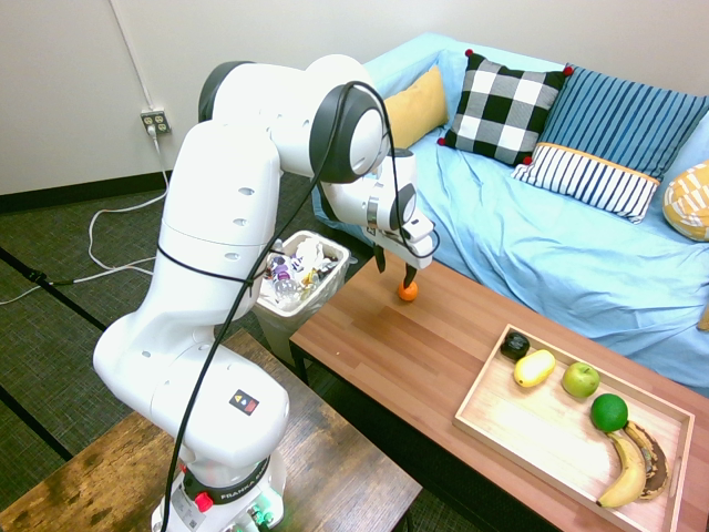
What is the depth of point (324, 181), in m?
0.778
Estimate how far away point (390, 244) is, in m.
1.029
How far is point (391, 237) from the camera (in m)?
1.019
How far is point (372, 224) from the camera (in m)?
0.865
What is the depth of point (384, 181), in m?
0.851
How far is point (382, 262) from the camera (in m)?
1.115
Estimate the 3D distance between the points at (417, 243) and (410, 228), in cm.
3.5
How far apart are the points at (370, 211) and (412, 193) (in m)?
0.092
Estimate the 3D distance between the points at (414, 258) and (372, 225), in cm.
16.1
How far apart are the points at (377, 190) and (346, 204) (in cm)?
6.7
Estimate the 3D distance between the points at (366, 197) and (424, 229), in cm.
17.2
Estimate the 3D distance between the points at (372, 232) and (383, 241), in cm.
4.0
